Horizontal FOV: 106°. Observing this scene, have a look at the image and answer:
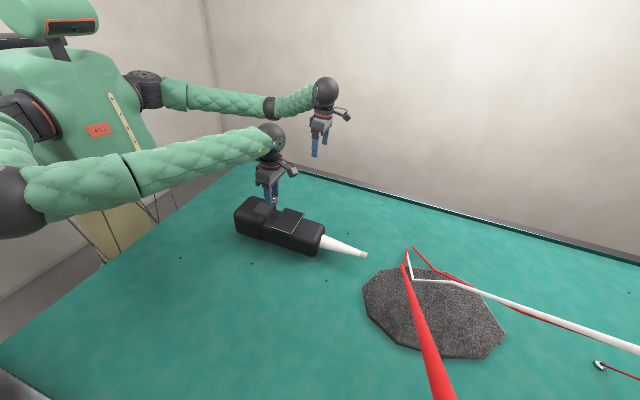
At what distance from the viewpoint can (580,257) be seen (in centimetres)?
98.9

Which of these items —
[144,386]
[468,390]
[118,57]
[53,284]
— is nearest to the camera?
[144,386]

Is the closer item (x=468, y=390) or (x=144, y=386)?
(x=144, y=386)

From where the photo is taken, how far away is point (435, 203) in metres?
1.152

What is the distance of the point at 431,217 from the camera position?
3.603 ft

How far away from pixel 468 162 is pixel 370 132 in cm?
84.8

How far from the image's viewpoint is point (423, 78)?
5.897 ft

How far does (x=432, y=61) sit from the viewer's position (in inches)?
67.83

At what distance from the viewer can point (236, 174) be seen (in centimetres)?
121.5

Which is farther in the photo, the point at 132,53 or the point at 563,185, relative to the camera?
the point at 563,185

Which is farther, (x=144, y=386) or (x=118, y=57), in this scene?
(x=118, y=57)

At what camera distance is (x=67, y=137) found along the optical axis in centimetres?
79.2

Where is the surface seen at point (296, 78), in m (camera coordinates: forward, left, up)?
(2.106, 0.204, 1.052)

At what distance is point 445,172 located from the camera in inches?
83.92

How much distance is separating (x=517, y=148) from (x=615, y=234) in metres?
1.108

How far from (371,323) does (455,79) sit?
1799mm

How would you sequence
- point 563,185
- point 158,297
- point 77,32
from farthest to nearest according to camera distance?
point 563,185, point 77,32, point 158,297

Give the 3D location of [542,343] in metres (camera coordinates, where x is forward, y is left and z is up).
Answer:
(0.696, -0.637, -0.411)

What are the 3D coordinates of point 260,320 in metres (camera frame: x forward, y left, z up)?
(0.670, 0.164, -0.332)

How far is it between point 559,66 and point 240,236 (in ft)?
7.002

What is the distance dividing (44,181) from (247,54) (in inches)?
85.03

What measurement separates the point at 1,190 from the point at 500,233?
144.1cm

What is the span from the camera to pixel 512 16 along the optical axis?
1.470m
